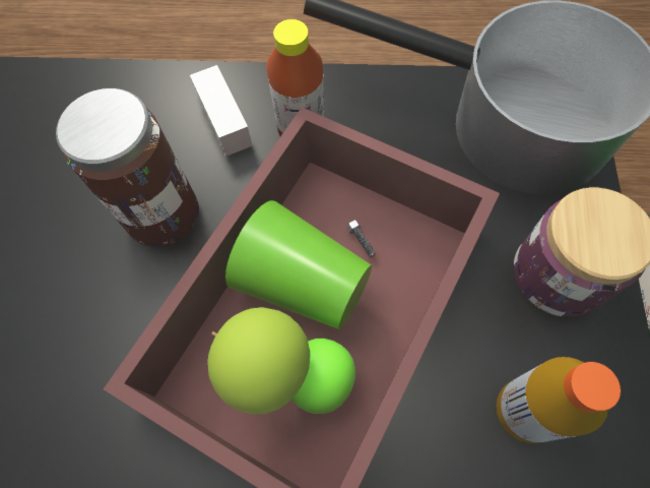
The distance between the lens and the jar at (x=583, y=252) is 406mm.
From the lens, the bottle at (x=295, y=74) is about 477mm away.
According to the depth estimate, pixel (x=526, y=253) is 464mm from the camera.
